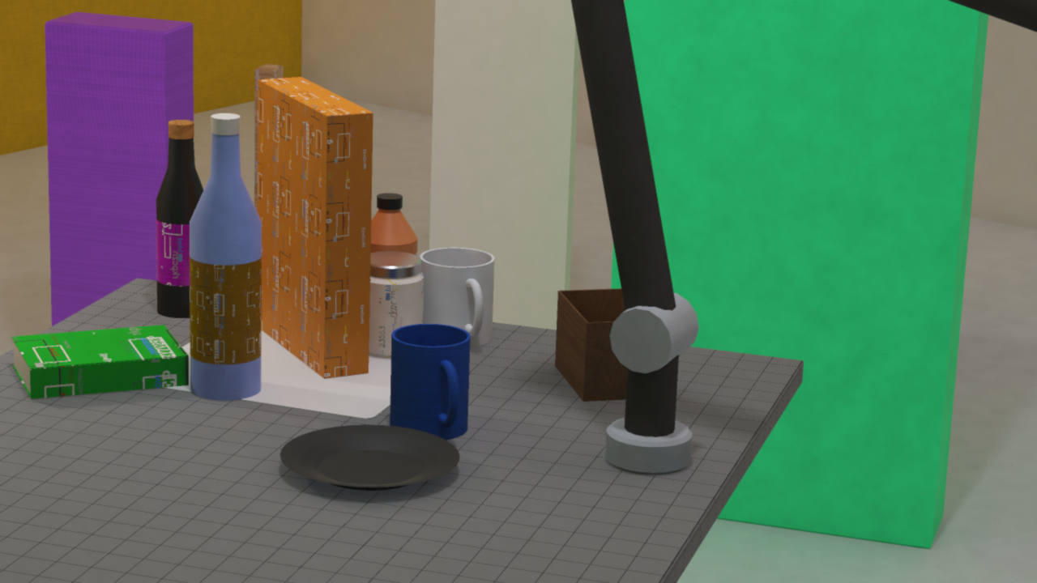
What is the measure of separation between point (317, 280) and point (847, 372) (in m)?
1.37

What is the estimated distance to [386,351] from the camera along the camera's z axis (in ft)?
8.70

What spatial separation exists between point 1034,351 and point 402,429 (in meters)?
2.68

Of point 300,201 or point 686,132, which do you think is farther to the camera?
point 686,132

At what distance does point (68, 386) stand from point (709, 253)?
57.94 inches

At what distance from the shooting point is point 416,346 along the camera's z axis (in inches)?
93.72

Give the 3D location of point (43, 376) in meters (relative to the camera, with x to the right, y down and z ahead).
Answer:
(-0.503, 0.090, 2.484)

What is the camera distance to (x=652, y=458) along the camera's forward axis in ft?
7.63

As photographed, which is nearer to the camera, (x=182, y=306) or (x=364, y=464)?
(x=364, y=464)

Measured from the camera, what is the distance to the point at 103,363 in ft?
8.21

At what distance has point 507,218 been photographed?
4121 millimetres

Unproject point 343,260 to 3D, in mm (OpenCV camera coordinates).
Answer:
(-191, -34, 2554)

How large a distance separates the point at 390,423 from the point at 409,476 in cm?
15.1

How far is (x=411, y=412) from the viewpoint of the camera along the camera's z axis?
2.40 m

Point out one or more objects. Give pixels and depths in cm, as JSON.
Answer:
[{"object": "bin", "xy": [590, 343], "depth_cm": 252.6}, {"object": "jar", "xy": [393, 297], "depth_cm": 263.5}]

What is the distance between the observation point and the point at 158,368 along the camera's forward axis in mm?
2528

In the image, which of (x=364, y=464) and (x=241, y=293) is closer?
(x=364, y=464)

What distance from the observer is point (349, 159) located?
252.5cm
